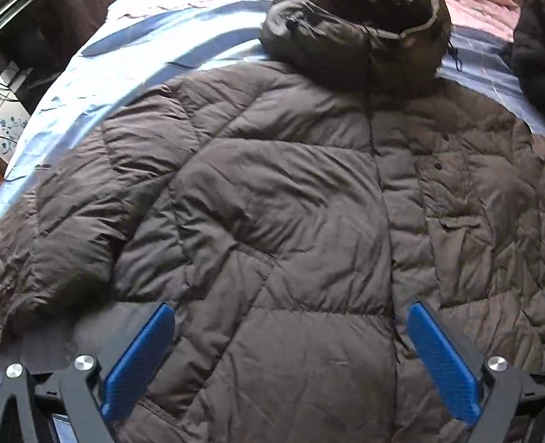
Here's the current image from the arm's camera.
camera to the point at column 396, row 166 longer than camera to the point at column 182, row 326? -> Yes
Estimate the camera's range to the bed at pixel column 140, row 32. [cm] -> By my estimate, the bed at pixel column 140, row 32 is 47.4 cm from the camera.
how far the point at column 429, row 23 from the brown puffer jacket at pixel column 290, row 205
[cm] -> Measured in 3D, the distance from the point at column 429, row 23 to the brown puffer jacket at pixel column 290, row 205 is 32.3 cm.
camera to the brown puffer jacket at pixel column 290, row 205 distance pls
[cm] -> The camera is separated from the brown puffer jacket at pixel column 290, row 205 by 26.2 cm.
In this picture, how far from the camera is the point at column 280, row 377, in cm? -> Along the camera's viewing axis, the point at column 280, row 377 is 19.8 cm out.
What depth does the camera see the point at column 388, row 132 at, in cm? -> The z-distance from the camera to the point at column 388, row 132 is 30.1 cm.
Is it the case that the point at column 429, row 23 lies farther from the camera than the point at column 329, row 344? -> Yes
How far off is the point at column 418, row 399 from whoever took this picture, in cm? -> The range from the camera to the point at column 418, row 399 is 18.4 cm.
